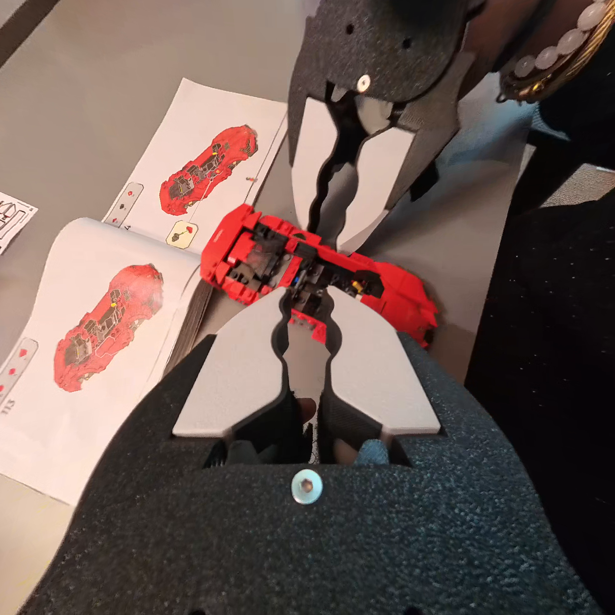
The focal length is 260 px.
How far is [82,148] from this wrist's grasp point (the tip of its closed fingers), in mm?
293

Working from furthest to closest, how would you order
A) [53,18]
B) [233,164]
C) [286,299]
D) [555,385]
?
[53,18]
[233,164]
[555,385]
[286,299]

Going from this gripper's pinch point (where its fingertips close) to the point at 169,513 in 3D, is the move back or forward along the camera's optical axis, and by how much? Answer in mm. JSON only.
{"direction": "back", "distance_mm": 98}

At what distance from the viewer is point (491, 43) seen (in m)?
0.142

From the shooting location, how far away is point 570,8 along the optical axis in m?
0.147

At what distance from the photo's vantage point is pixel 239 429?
0.064m

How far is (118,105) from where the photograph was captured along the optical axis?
268 mm

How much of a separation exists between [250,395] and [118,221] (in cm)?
24.3

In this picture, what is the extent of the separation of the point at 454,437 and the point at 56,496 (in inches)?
10.09

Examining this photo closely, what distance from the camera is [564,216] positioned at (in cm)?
20.5

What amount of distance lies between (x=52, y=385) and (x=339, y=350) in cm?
23.4

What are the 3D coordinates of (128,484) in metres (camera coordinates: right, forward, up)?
(-0.038, 0.054, -0.037)

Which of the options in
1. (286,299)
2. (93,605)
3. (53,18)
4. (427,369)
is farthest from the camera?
(53,18)

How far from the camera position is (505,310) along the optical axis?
0.620 ft

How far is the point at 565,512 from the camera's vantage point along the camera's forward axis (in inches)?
6.02

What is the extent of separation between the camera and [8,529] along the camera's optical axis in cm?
17.4

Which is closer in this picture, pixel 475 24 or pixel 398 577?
pixel 398 577

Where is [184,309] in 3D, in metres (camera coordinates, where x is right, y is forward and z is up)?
(-0.090, 0.188, -0.002)

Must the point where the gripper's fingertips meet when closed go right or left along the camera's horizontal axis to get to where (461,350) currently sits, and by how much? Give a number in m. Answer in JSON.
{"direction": "right", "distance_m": 0.110}

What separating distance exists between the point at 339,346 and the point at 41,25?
1.746 feet

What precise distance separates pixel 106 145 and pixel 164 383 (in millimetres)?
301

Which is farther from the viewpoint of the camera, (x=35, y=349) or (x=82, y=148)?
(x=82, y=148)

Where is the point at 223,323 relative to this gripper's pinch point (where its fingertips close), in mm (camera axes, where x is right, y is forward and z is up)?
(-66, 58, -21)

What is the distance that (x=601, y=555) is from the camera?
5.70 inches

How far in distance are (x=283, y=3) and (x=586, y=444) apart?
0.489 m

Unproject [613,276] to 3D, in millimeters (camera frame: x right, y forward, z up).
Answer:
(209, 176, 21)

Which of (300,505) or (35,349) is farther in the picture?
(35,349)
